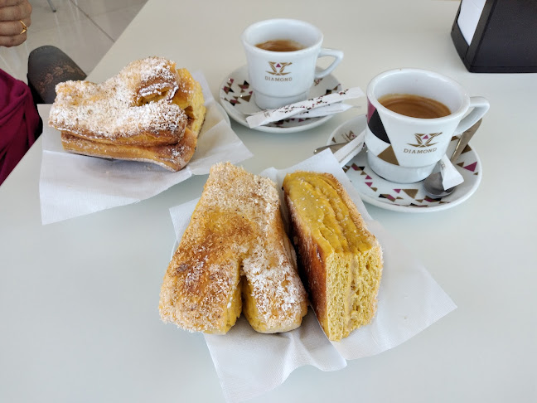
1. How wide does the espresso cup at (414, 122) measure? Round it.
3 inches
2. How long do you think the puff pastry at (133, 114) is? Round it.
5 inches
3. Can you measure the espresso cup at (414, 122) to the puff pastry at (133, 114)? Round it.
8 inches
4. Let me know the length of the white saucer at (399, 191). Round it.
4 inches
